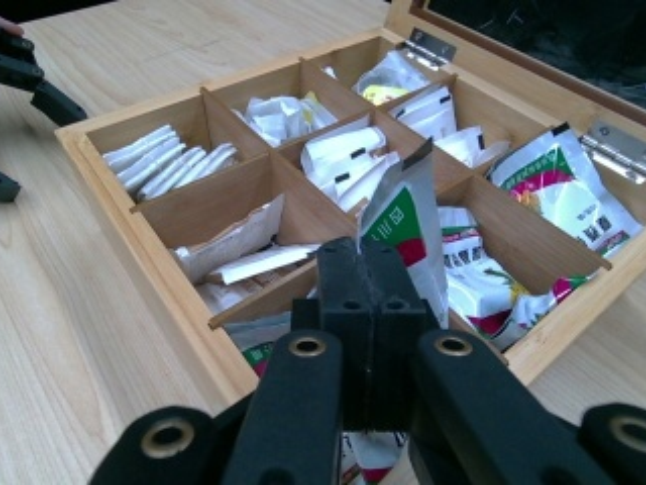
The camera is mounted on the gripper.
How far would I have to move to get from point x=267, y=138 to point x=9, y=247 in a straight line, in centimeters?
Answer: 17.3
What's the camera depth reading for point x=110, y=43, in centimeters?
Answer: 44.3
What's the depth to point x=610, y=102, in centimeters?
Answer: 23.0
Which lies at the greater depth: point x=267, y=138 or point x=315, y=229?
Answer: point x=267, y=138
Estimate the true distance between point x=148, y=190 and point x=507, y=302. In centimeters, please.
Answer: 17.2
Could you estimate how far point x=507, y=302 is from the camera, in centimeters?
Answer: 17.7
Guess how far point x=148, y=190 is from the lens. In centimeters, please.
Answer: 21.5
